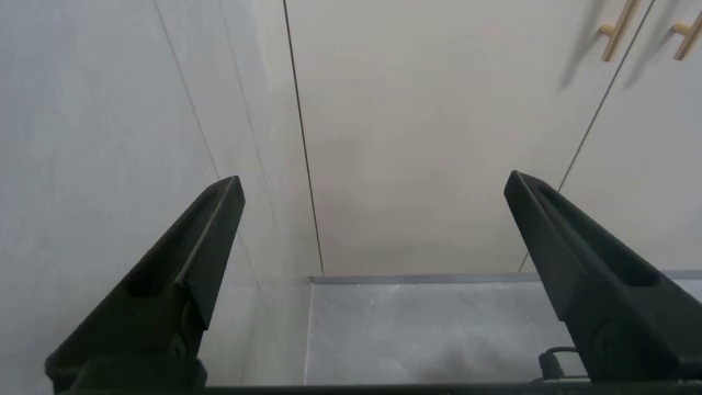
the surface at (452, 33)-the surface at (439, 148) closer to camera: surface at (452, 33)
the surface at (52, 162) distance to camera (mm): 125
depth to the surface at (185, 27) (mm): 213
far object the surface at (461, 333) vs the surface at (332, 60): surface at (461, 333)
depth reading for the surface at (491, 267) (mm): 727
